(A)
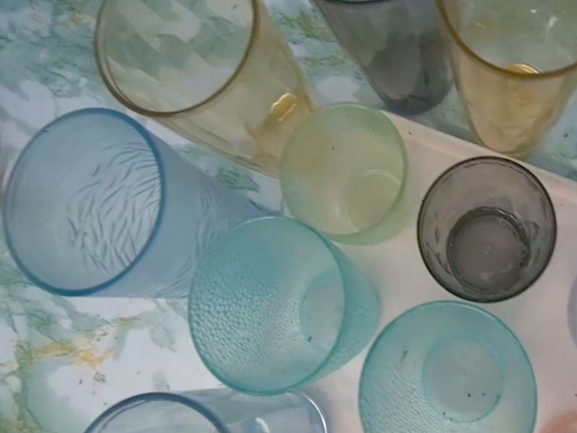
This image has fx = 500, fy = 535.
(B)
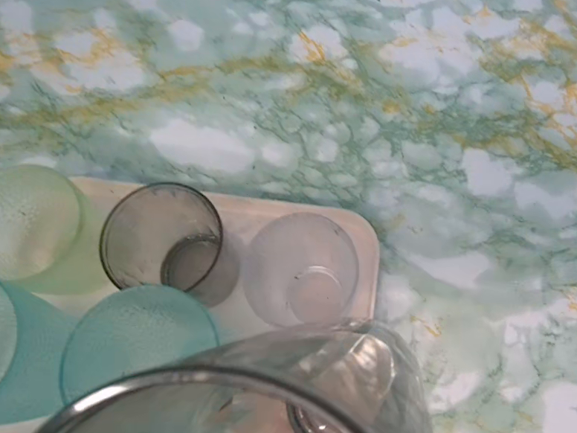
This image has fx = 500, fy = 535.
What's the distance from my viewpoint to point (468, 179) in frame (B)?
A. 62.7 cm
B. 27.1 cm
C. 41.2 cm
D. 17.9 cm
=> C
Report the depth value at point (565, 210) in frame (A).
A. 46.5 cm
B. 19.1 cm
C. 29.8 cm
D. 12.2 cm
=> C
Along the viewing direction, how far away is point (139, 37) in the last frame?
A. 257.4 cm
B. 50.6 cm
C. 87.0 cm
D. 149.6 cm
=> B
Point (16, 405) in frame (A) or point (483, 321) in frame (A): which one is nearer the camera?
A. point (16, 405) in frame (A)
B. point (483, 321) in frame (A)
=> B
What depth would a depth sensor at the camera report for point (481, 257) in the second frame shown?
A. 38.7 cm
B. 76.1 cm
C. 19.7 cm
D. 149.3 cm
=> A
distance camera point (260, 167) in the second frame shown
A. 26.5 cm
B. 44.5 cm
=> B
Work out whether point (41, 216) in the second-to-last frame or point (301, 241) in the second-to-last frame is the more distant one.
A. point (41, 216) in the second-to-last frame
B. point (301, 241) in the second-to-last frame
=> A
